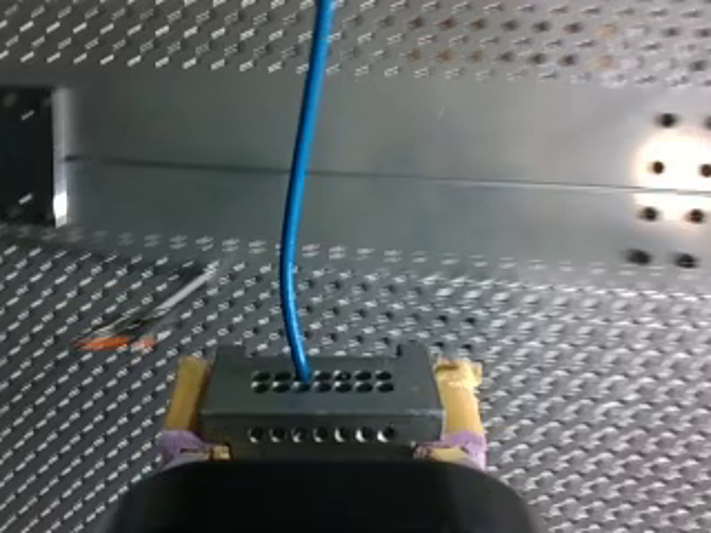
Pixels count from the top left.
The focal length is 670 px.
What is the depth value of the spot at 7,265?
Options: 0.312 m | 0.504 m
0.504 m
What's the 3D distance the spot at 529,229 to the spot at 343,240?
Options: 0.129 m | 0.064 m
0.129 m
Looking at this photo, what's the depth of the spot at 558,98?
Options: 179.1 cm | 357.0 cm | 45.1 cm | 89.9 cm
45.1 cm
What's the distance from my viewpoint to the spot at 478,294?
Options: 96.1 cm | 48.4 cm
48.4 cm
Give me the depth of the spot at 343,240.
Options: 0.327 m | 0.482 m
0.482 m
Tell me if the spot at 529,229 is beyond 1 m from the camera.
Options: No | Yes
No
